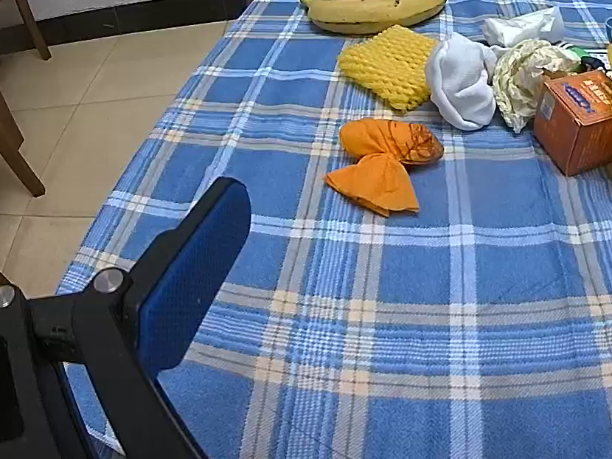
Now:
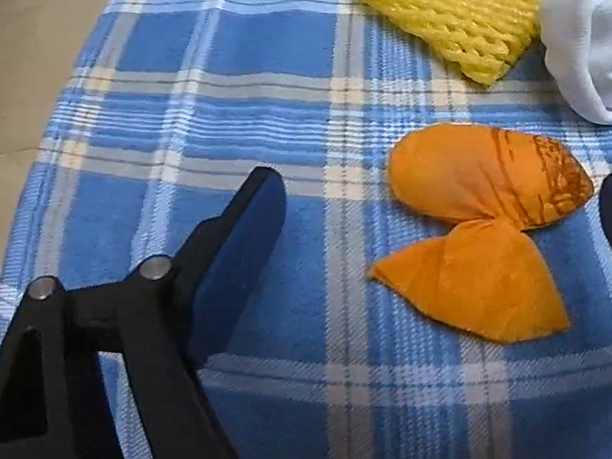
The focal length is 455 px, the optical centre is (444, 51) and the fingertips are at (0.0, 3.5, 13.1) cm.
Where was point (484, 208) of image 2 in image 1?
[379, 147]
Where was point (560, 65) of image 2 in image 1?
[432, 93]
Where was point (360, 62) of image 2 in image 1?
[339, 101]
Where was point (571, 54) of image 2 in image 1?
[434, 86]
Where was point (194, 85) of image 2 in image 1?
[249, 108]
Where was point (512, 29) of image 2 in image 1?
[419, 83]
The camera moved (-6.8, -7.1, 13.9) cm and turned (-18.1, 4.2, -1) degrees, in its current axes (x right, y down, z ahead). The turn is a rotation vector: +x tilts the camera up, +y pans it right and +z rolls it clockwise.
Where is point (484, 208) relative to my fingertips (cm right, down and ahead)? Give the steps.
Match in image 1: (379, 147)
Lens distortion: small
With the camera's turn undone = (379, 147) rotated by (18.1, -4.2, 1) degrees = (345, 0)
Parallax in y = 0 − 208 = -208 px
Pixels from centre = 0 − 51 = -51 px
Depth = (focal length × move down − pixels from centre × move ahead) / parallax = (455 × (-7.1) − (-51) × 13.9) / (-208) = (-3230.5 − (-708.9)) / (-208) = -2521.6 / (-208) = 12.1 cm
Right of the camera ≈ 1.1 cm
Down from the camera ≈ 4.4 cm
From the fingertips = (right, down, depth) − fingertips = (1.1, 4.4, 12.1) − (0.0, 3.5, 13.1) = (1.1, 0.9, -1.0) cm
Between the fingers? yes
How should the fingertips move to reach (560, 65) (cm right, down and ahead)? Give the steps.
Match in image 1: (432, 93)
Lens distortion: small
With the camera's turn undone = (432, 93) rotated by (18.1, -4.2, 1) degrees = (398, -53)
Parallax in x = 398 − 560 = -162 px
Pixels from centre = 398 − 444 = -46 px
Depth = (focal length × move right − pixels from centre × move ahead) / parallax = (455 × (-6.8) − (-46) × 13.9) / (-162) = (-3094 − (-639.4)) / (-162) = -2454.6 / (-162) = 15.2 cm
Right of the camera = (x − centre x) × depth / focal length = (560 − 444) × 15.2 / 455 = 3.9 cm
Down from the camera = (y − centre y) × depth / focal length = (65 − 51) × 15.2 / 455 = 0.5 cm
From the fingertips = (right, down, depth) − fingertips = (3.9, 0.5, 15.2) − (0.0, 3.5, 13.1) = (3.9, -3.0, 2.1) cm
Between the fingers? no
